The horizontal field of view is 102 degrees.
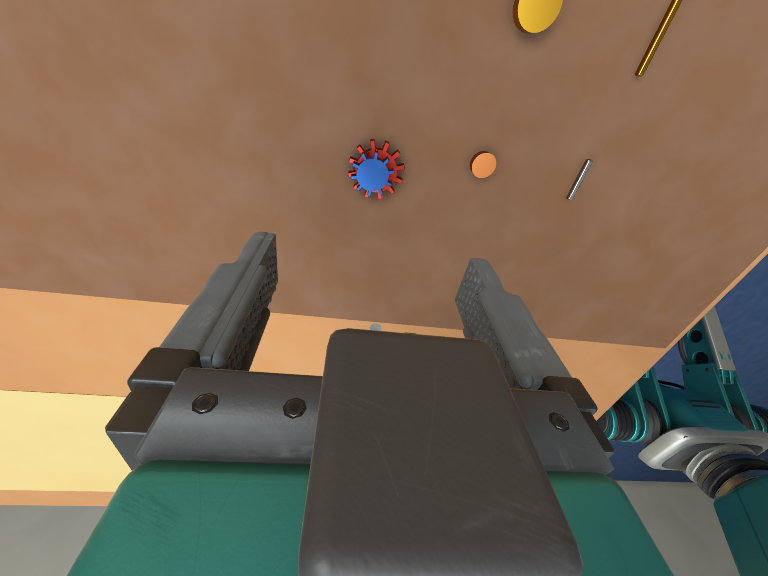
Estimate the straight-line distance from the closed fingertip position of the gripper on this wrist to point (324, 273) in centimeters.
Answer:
17.1

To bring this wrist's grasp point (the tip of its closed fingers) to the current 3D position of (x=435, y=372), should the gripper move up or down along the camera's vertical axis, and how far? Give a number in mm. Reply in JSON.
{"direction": "down", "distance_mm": 23}

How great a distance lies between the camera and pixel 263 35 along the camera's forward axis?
206 millimetres

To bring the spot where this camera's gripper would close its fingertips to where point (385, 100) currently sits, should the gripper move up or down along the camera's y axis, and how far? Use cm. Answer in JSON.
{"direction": "up", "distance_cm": 13.0}

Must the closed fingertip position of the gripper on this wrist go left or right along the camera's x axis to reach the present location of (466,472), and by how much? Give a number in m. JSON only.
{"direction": "right", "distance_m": 0.016}

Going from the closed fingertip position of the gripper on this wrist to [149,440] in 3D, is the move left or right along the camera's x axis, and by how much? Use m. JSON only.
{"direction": "left", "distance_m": 0.037}

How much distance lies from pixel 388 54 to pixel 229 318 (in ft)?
0.70

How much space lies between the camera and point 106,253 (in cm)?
29.5

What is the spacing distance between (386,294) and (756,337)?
224.4 centimetres

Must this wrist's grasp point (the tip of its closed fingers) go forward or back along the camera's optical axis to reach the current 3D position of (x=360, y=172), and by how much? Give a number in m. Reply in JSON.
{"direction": "forward", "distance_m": 0.088}

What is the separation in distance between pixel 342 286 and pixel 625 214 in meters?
0.28

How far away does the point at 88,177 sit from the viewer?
0.25m

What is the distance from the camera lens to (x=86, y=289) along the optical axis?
0.32 metres

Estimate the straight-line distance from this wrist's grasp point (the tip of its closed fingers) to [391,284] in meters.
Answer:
0.17

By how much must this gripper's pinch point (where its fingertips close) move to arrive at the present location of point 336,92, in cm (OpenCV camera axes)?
(-2.9, -13.3, 6.8)

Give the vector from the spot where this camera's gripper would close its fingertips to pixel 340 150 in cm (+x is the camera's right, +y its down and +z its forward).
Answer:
(-3.0, -10.2, 9.2)

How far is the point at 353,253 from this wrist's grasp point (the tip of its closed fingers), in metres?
0.15

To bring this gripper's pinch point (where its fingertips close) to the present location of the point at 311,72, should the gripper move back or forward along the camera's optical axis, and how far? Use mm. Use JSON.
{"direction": "forward", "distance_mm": 61}

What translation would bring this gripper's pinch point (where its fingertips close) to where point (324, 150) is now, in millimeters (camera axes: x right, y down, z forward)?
(-42, -101, 91)

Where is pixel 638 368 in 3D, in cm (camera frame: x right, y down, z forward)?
(36.2, 11.4, 44.0)
